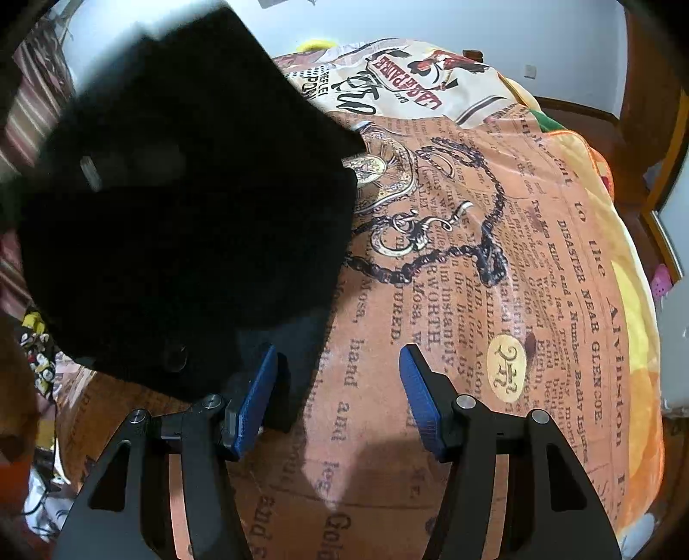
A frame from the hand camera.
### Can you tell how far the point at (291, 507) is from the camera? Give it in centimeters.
7.8 cm

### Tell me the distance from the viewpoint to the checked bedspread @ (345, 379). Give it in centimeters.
Not in this picture

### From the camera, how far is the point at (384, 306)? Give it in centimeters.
14.6 cm

